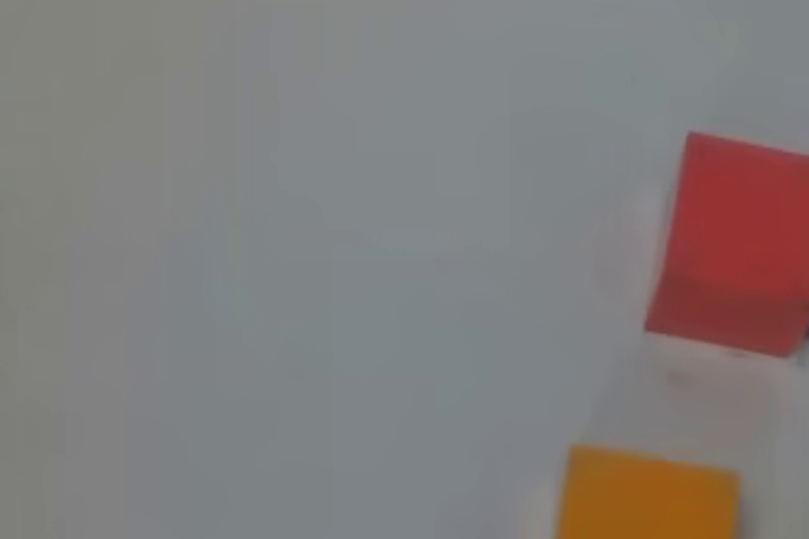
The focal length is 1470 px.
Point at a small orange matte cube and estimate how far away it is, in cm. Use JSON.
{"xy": [645, 525], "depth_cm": 32.8}
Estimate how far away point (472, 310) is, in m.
0.386
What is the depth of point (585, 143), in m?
0.411
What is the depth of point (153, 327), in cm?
37.4
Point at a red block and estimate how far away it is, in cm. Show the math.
Location: (747, 254)
Edges: (726, 347), (769, 149)
Apparent size = √((769 - 726)² + (347 - 149)²) = 203 px
Physical size ≈ 5.3 cm
Depth = focal length × physical size / apparent size = 1470 × 5.3 / 203 = 38.4 cm
